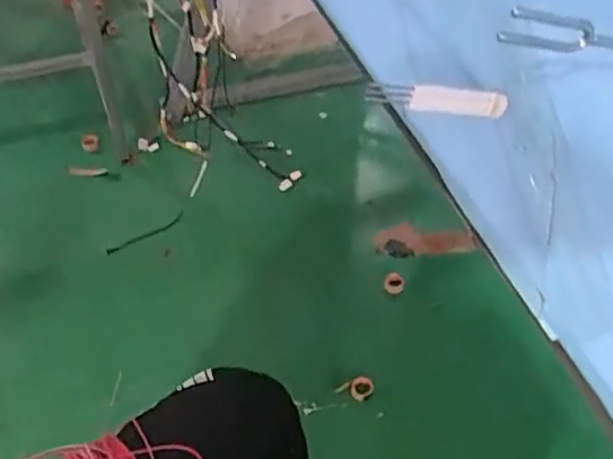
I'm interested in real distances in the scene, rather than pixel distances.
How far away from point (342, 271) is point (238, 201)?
27.9 cm

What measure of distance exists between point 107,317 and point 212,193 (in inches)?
13.84

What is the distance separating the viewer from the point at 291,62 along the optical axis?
1.781 metres

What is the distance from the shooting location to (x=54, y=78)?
1.598 meters

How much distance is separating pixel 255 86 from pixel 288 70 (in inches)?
6.12

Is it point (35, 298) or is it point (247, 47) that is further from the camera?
point (247, 47)

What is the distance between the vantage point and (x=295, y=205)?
144.9 cm

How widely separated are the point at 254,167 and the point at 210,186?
11.7cm

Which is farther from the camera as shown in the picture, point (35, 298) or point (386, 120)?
point (386, 120)

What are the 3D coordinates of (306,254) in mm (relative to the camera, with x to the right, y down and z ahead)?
(0, 55, 1418)

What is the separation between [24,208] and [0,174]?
0.107 m

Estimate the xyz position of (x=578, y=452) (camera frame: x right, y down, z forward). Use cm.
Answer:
(45.6, 37.4, 107.9)

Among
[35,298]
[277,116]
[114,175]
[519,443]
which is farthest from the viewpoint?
[277,116]

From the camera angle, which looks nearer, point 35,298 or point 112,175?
point 35,298

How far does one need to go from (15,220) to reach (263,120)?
640 mm

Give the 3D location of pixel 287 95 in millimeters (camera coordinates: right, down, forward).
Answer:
(-51, -354, 1736)

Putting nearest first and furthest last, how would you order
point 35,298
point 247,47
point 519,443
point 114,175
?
point 519,443
point 35,298
point 114,175
point 247,47

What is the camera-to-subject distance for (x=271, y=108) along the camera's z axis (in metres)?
1.690

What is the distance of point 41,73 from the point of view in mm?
1577

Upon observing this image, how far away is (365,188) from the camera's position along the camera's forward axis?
1.463m

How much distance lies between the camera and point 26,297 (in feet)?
4.420

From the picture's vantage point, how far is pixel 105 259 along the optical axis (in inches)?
53.88

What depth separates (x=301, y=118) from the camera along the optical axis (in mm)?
1703
